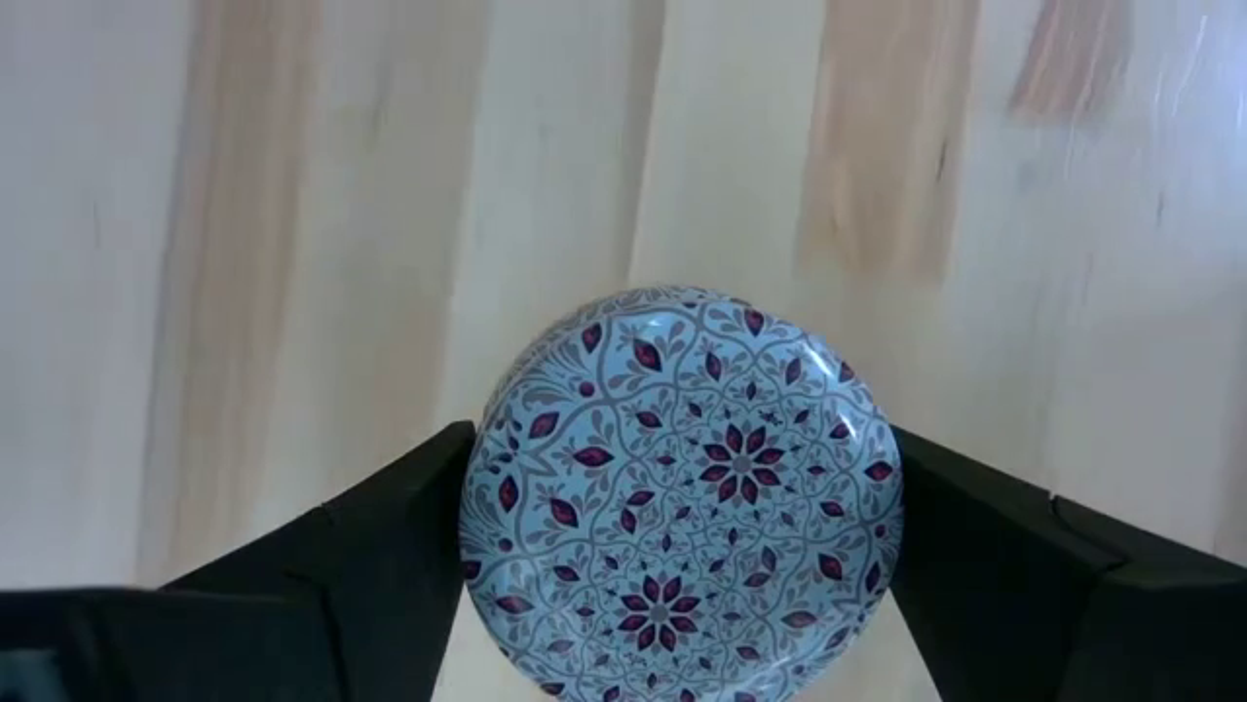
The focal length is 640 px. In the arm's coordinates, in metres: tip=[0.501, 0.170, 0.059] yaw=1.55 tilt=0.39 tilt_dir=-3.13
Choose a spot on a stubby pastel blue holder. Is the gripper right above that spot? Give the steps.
Stubby pastel blue holder: pixel (680, 502)
Spot straight below the gripper: (683, 456)
Error right in the image ≈ -0.003 m
Error up in the image ≈ -0.002 m
Image right, in the arm's axes = (cos(yaw), sin(yaw)) = (cos(1.55), sin(1.55)) = (0.021, 1.000)
Image up, in the arm's axes = (-sin(yaw), cos(yaw)) = (-1.000, 0.021)
Move = error right × image right + error up × image up = -0.003 × (0.021, 1.000) + (-0.002) × (-1.000, 0.021) = (0.002, -0.003) m
New position = tip + move = (0.501, 0.170) + (0.002, -0.003) = (0.503, 0.167) m
Distance to move = √(0.002² + (-0.003)²) = 0.004 m
Lined up (within 0.02 m)? 0.004 < 0.02, so yes
